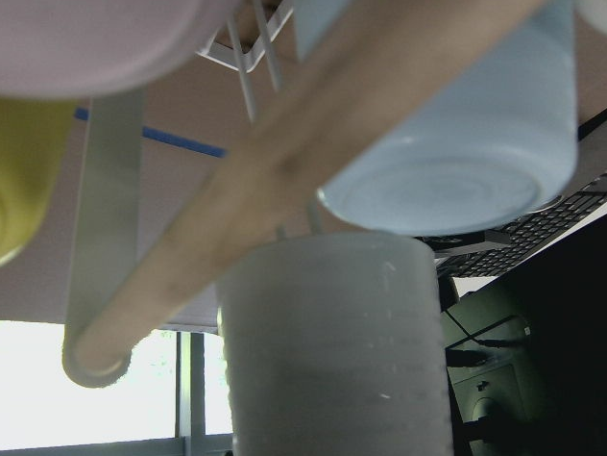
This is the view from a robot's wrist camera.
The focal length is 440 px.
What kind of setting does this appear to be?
It appears to be an indoor room with a window and a computer keyboard in the background.
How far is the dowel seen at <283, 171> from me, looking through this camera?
56 millimetres.
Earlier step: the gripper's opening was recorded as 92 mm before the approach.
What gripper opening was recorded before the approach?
The recorded gripper opening was 92 mm.
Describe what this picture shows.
A tilted close-up shows a wooden rod crossing in front of pale blue and whitish cup-like objects, with pink and yellow objects at the left and a keyboard and window behind.
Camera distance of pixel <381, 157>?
86 millimetres.
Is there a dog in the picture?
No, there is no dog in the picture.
